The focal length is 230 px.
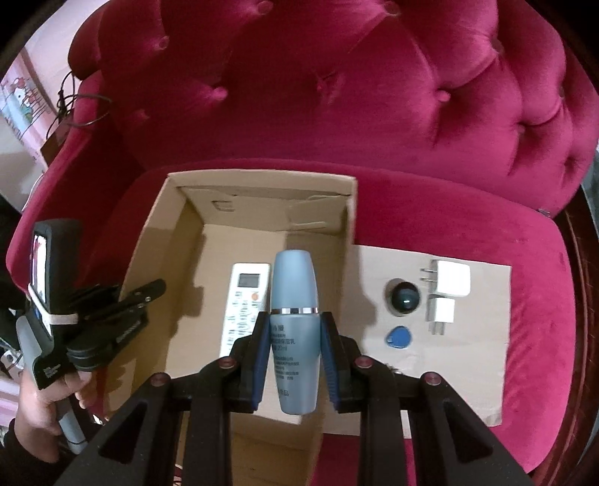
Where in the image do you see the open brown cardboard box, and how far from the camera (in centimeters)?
[149,239], 21.7 centimeters

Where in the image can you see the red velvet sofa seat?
(430, 209)

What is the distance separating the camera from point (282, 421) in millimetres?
222

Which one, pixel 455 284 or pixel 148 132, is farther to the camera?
pixel 148 132

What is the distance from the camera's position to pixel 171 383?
0.209ft

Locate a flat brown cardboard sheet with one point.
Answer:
(483, 381)

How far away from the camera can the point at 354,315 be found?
26.4cm

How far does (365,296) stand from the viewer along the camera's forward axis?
10.66 inches

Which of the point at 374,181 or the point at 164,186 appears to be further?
the point at 374,181

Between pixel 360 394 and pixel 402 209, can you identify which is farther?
pixel 402 209

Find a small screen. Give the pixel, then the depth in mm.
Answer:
(249, 280), 278 mm

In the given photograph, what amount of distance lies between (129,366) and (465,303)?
0.420 m

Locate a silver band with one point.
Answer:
[295, 311]

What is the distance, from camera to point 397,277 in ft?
0.893

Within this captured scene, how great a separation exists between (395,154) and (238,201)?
10.38 inches

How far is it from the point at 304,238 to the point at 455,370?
27.2cm

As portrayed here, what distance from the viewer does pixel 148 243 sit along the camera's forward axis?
0.217 meters

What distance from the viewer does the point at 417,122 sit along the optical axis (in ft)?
0.887

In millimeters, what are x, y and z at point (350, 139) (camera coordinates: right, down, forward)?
(88, -189, 328)

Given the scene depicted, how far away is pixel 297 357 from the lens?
106 mm

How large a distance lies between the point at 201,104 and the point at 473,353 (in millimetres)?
571

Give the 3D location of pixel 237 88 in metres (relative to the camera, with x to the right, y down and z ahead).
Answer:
(-0.092, -0.269, 0.287)
